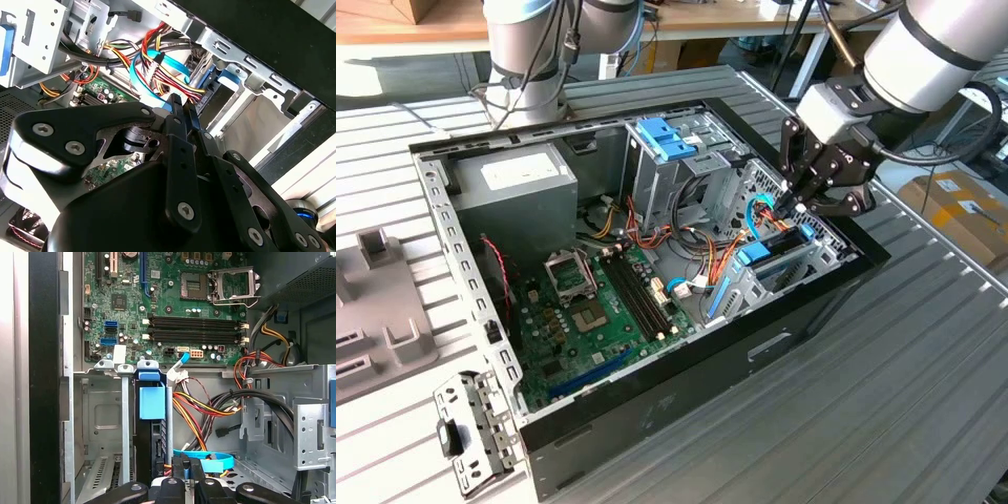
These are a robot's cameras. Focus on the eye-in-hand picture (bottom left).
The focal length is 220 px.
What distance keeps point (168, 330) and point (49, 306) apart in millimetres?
190

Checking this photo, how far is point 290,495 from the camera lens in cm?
21.9

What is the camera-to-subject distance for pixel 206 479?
113mm

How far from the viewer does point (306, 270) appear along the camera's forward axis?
23.7 centimetres

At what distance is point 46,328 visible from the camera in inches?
5.91

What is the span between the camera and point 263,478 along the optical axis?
247 millimetres

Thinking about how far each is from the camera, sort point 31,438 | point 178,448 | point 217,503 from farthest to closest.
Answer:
point 178,448
point 31,438
point 217,503

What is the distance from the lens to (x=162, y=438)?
186 millimetres

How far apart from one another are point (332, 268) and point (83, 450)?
373mm

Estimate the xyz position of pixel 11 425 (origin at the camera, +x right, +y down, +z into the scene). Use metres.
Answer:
(-0.218, 0.066, 0.303)

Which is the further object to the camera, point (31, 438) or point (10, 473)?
point (10, 473)

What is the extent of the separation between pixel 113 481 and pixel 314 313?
376 millimetres

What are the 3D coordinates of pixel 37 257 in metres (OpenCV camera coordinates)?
(-0.089, -0.082, 0.150)

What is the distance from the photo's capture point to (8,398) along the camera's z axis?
303mm

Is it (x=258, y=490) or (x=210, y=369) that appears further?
(x=210, y=369)

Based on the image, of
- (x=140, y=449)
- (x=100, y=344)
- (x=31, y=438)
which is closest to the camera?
(x=31, y=438)

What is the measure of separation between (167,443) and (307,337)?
0.31 m

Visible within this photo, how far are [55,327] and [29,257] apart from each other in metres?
0.05

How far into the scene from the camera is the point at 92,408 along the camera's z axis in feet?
1.04

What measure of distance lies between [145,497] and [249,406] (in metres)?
0.24

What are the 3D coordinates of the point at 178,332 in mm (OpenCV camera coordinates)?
(15, -66, 320)

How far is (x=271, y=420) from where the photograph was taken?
1.154ft
